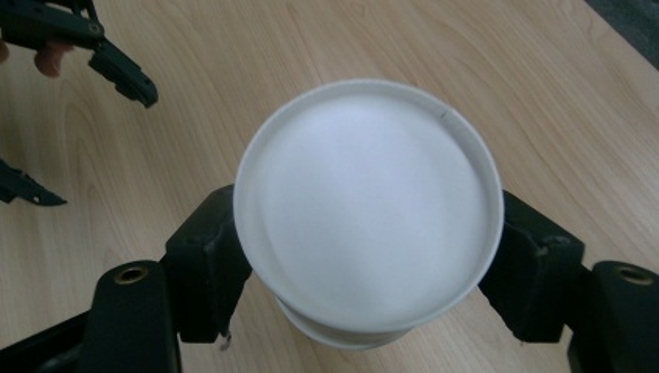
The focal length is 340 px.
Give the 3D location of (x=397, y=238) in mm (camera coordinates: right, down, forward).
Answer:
(15, 11, 72)

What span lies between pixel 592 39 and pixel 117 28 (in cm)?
44.6

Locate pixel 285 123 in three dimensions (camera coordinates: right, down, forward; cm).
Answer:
(-1.0, -1.5, 8.0)

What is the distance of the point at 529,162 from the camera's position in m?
0.264

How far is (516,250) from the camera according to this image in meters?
0.072

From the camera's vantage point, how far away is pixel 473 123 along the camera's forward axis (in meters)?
0.278

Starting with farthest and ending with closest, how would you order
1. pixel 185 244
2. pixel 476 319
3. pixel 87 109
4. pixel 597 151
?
pixel 87 109 → pixel 597 151 → pixel 476 319 → pixel 185 244

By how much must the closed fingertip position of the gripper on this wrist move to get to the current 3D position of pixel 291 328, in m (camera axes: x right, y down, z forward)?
(-0.034, 0.091, 0.119)

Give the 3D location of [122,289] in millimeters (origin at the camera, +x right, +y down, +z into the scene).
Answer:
(-38, 19, 62)

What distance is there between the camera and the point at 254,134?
0.929 ft

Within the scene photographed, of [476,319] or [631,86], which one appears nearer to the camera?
[476,319]

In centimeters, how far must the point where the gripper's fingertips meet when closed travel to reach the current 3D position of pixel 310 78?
21.5

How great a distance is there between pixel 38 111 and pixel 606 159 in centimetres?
48.1

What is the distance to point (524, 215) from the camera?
77 millimetres

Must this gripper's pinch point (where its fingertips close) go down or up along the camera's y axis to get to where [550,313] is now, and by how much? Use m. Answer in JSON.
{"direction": "down", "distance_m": 0.020}

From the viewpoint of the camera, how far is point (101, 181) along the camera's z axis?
275 mm

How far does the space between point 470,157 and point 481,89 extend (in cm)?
24.5

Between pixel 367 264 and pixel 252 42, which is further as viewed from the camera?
pixel 252 42

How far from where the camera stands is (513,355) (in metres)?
0.220

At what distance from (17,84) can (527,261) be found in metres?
0.423

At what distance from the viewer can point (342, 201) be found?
0.075 metres

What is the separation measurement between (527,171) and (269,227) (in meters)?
0.252

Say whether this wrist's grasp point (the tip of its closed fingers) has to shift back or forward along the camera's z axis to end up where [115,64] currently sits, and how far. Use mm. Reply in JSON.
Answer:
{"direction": "forward", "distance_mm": 82}

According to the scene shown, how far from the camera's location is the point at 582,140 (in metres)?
0.268

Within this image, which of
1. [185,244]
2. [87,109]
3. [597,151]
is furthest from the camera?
[87,109]

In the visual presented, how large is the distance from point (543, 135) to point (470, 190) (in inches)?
9.63

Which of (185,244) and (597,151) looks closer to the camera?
(185,244)
